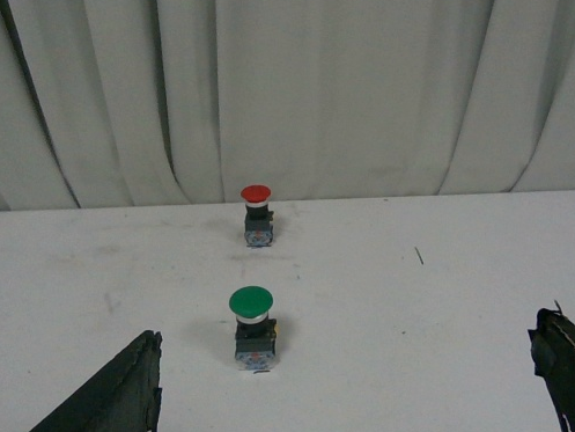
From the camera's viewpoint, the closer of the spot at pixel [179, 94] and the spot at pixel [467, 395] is the spot at pixel [467, 395].
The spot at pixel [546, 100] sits 62.7 centimeters from the camera.
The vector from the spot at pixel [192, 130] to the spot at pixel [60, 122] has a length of 17.7 centimeters.
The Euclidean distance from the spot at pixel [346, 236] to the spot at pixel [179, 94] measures 28.9 centimeters.
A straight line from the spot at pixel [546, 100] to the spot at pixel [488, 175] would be 12.8 centimeters long.
